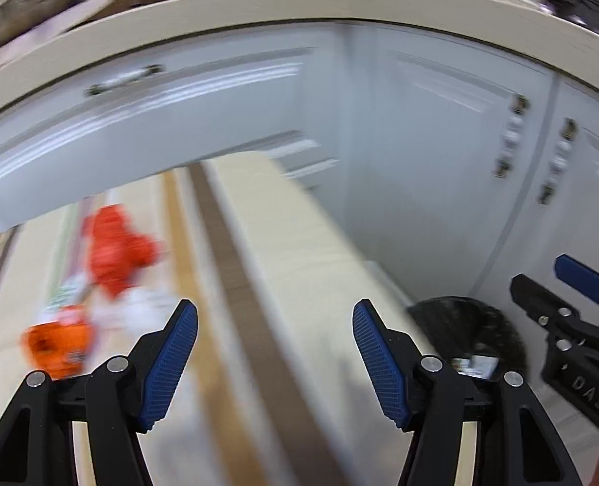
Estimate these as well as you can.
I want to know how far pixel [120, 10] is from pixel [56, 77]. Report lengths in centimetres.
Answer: Somewhere around 16.8 centimetres.
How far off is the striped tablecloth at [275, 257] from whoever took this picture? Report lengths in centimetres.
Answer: Its depth is about 22.9 centimetres.
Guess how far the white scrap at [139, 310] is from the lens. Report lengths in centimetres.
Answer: That's 15.5 centimetres.
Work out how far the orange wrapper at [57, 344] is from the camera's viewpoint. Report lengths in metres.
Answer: 0.138 metres, roughly.
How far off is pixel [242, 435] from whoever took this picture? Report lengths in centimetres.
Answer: Close to 13.4 centimetres.
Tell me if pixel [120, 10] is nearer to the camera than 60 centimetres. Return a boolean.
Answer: True
